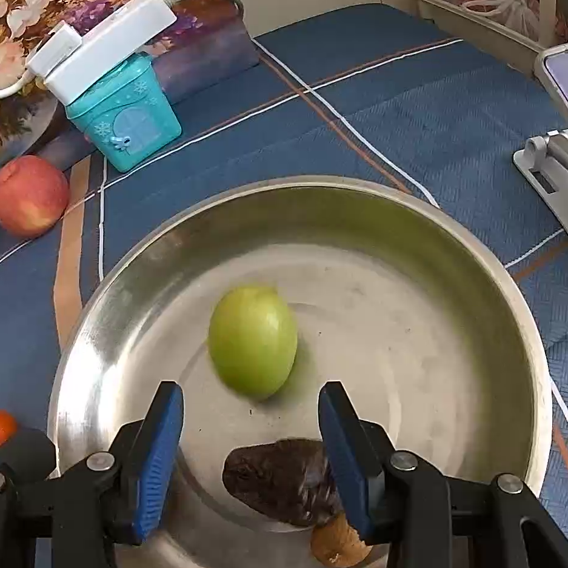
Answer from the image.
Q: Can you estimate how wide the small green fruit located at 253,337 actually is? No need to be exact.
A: 39 mm
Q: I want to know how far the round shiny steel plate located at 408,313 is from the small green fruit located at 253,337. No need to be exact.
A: 78 mm
